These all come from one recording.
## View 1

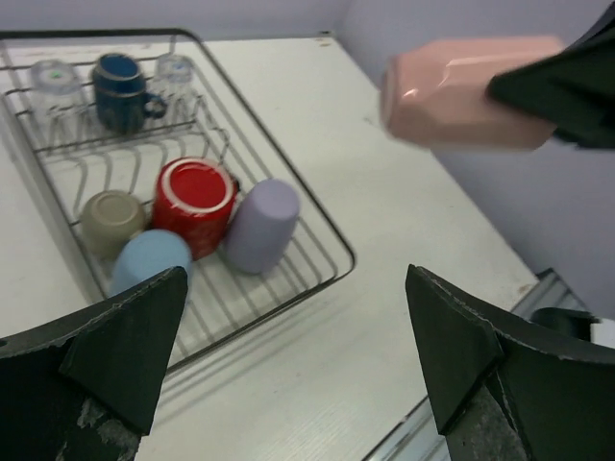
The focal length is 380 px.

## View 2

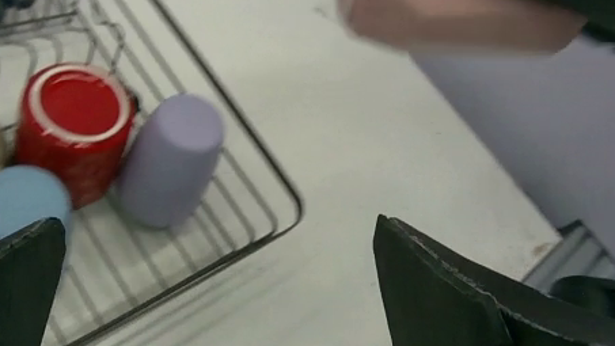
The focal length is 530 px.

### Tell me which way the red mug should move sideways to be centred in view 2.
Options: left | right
right

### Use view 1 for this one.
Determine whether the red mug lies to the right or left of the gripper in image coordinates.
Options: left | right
left

